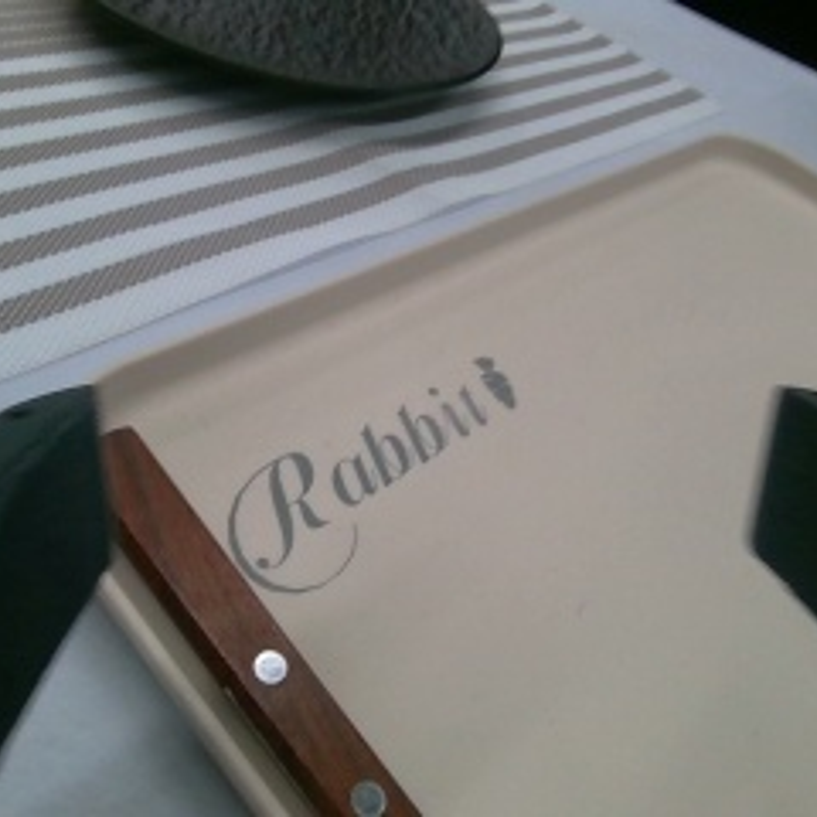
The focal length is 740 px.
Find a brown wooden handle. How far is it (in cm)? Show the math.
Pixel: (229, 631)
Edges: (206, 666), (271, 617)
Apparent span = √((271 − 206)² + (666 − 617)²) = 81 px
Physical span ≈ 1.4 cm
Depth = focal length × physical span / apparent span = 740 × 1.4 / 81 = 12.8 cm
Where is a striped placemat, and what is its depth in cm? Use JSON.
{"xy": [22, 182], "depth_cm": 23.1}
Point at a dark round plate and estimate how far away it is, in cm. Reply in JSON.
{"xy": [362, 45], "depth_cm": 34.0}
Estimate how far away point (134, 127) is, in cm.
26.7
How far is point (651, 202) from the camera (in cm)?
31.6
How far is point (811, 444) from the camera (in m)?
0.088
